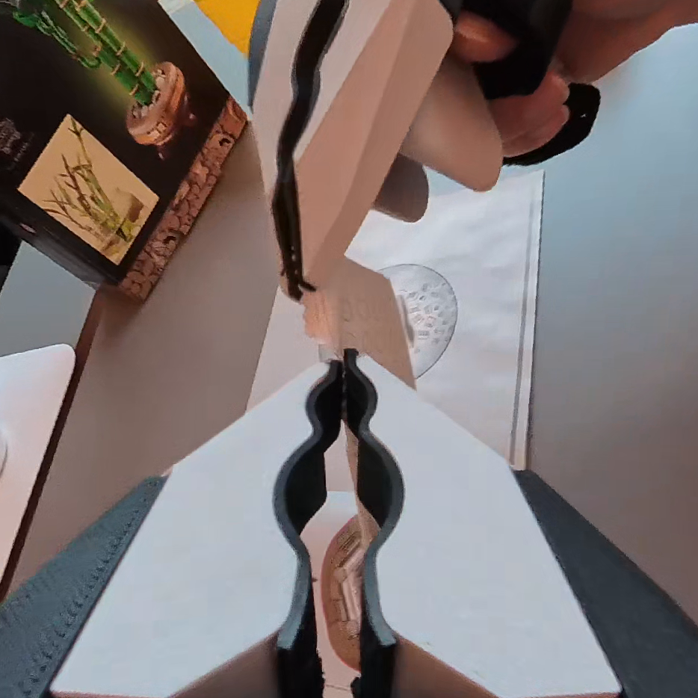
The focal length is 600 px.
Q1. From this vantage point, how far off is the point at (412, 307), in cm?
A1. about 35.9 cm

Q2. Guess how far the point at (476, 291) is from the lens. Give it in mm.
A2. about 342 mm

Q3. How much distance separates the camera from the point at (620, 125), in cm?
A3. about 35.4 cm

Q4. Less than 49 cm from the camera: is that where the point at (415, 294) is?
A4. yes

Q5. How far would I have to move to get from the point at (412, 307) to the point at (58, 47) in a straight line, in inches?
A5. about 11.5 in

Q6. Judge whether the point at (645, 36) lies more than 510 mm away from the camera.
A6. no

